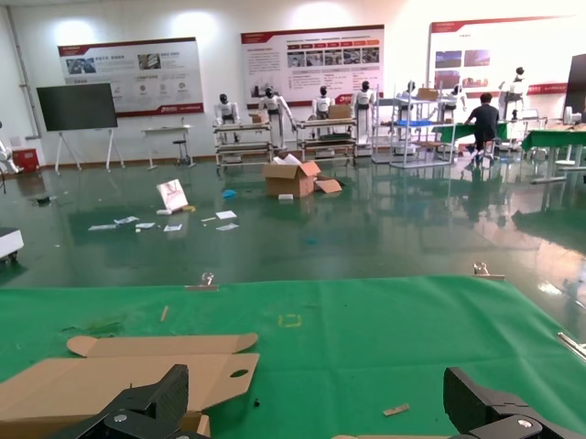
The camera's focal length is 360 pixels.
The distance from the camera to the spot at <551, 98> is 6.40 m.
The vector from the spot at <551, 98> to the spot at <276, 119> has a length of 5.03 m.
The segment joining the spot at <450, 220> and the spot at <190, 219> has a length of 2.82 m.
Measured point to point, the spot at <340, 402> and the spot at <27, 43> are 8.07 m apart.
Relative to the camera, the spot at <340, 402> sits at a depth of 0.45 m.
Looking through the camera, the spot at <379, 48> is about 6.52 m away.
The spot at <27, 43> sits 6.13 m from the camera.
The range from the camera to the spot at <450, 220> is 3.71 m.
